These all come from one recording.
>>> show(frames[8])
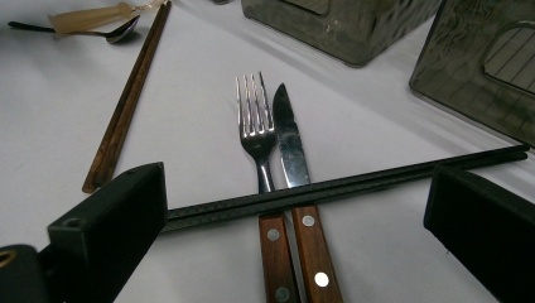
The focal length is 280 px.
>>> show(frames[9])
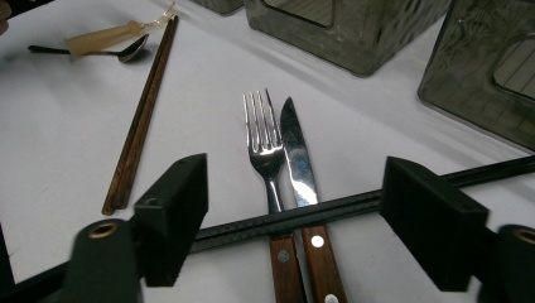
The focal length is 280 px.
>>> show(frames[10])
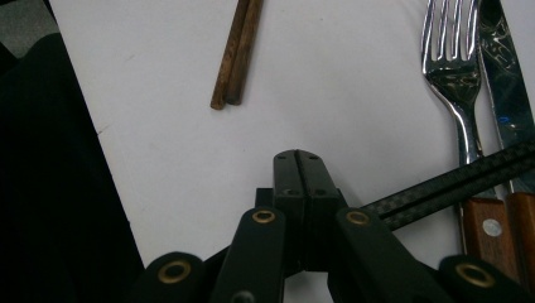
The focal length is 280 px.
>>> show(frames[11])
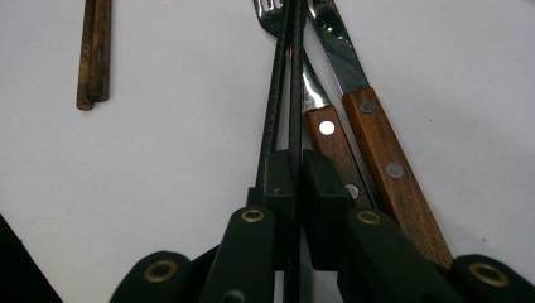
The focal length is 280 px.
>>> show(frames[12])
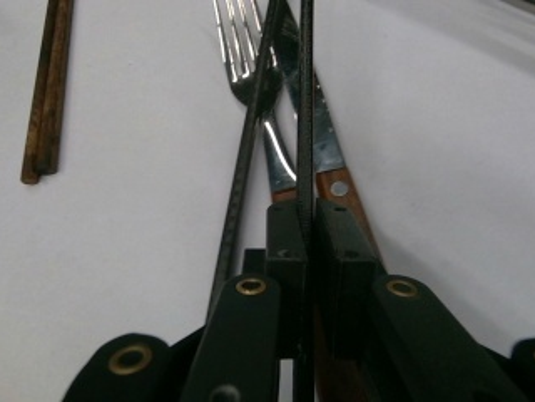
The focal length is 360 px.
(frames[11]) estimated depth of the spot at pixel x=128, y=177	0.12 m
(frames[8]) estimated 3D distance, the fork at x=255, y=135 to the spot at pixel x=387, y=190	0.09 m
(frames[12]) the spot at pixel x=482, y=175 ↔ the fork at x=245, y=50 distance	0.12 m
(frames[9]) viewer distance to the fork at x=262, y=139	0.19 m
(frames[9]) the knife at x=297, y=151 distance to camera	0.18 m
